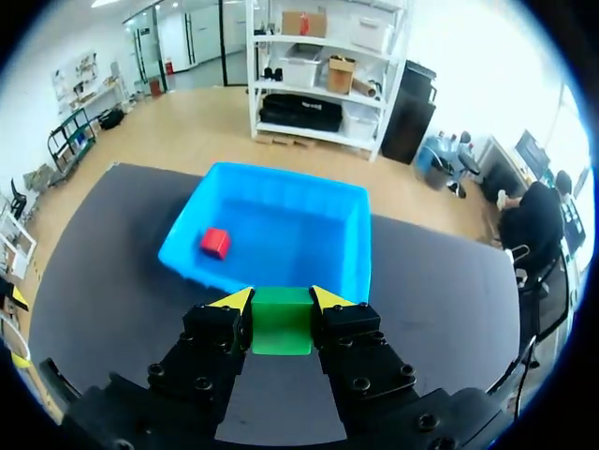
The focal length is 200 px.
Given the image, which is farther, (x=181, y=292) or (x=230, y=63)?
(x=230, y=63)

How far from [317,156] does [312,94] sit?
656 millimetres

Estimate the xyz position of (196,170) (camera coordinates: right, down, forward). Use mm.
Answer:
(-759, -396, 1463)

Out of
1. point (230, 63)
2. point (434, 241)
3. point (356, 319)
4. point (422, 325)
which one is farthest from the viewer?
point (230, 63)

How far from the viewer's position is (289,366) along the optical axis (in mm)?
185

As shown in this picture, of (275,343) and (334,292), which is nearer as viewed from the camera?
(275,343)

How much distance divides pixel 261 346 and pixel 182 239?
0.181 meters

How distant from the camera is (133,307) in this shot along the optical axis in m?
0.206

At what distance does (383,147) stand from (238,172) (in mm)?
1765

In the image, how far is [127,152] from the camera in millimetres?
1634

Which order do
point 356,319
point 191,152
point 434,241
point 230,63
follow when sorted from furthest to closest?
1. point 230,63
2. point 191,152
3. point 434,241
4. point 356,319

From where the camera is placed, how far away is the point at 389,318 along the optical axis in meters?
0.221

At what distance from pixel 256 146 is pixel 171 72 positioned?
9.864 ft

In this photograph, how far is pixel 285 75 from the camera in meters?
1.193

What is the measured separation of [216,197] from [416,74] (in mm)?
1837

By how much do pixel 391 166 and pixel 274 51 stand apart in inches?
59.51

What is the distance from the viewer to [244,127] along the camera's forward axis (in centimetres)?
187.0

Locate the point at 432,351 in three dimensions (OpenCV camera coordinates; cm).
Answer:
(21.0, 19.3, 18.1)

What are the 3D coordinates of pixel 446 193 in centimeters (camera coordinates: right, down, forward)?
(151.9, -24.1, 145.4)

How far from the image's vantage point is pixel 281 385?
170 millimetres

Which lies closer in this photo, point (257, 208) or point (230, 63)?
point (257, 208)

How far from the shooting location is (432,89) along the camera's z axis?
3.592ft

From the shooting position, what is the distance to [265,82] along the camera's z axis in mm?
1291
